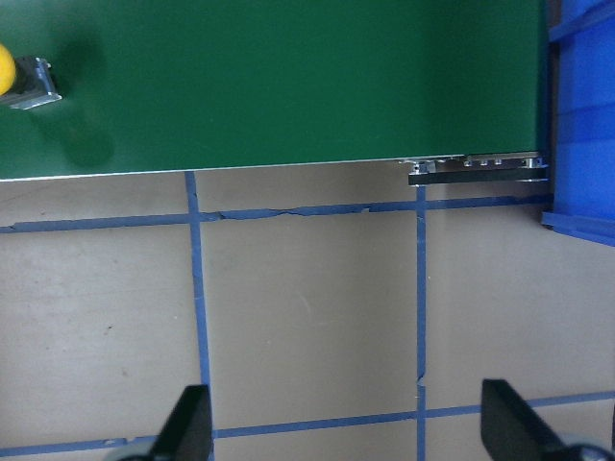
**What tool-frame translation puts the tip on the yellow button in inches? Answer in a sentence.**
The yellow button is 8.9 in to the left, 6.3 in up and 6.8 in forward.

